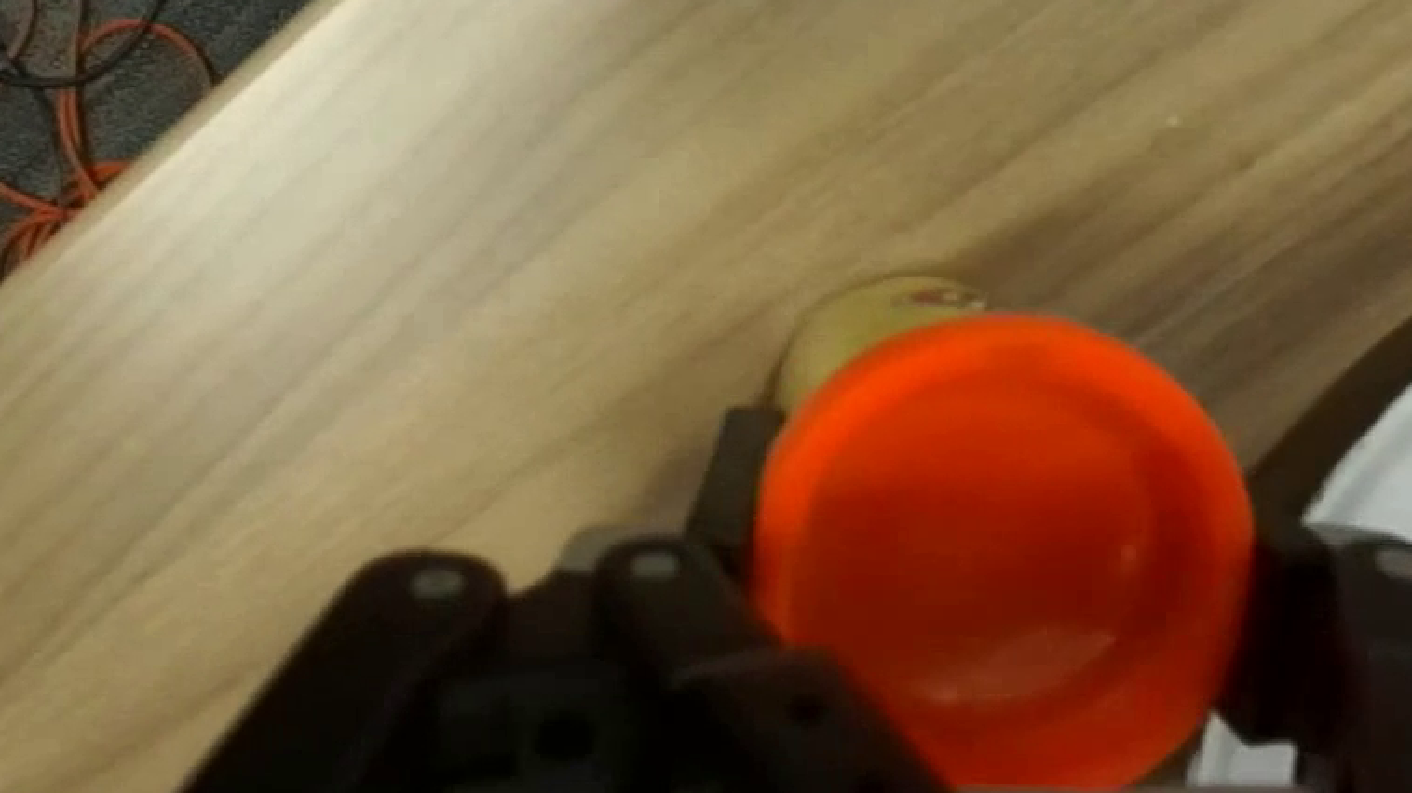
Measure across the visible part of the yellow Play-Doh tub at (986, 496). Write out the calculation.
Physical size ≈ 4.9 cm
Opposite edges: (762, 463), (1239, 636)
Size in pixels = √((1239 - 762)² + (636 - 463)²) = 507 px
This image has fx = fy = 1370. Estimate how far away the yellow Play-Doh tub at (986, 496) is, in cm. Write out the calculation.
Depth = focal length × physical size / size in pixels = 1370 × 4.9 / 507 = 13.2 cm
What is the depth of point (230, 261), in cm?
18.6
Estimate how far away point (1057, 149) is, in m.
0.180
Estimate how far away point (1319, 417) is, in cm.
18.8
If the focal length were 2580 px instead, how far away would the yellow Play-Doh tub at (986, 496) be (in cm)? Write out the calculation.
Depth = focal length × physical size / size in pixels = 2580 × 4.9 / 507 = 24.9 cm
